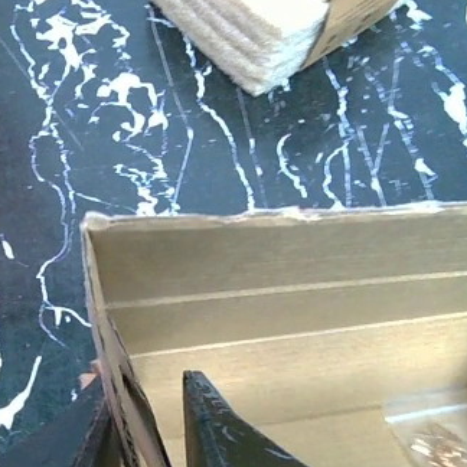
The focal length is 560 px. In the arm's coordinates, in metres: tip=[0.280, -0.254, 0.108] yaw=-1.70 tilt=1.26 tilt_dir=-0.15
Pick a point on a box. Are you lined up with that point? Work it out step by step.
Box: at (325, 317)
Spot straight below the gripper: (134, 445)
Offset right in the image: about 0.059 m
Offset up in the image: about 0.031 m
Image right, in the arm's axes = (cos(yaw), sin(yaw)) = (cos(-1.70), sin(-1.70)) = (-0.129, -0.992)
Image up, in the arm's axes = (-sin(yaw), cos(yaw)) = (0.992, -0.129)
Move = offset right * image right + offset up * image up = 0.059 * (-0.129, -0.992) + 0.031 * (0.992, -0.129) = (0.023, -0.063) m
New position = tip + move = (0.280, -0.254) + (0.023, -0.063) = (0.303, -0.317) m
Length of the move = sqrt(0.023^2 + (-0.063)^2) = 0.067 m
Lined up (within 0.02 m)? 0.067 >= 0.02, so no
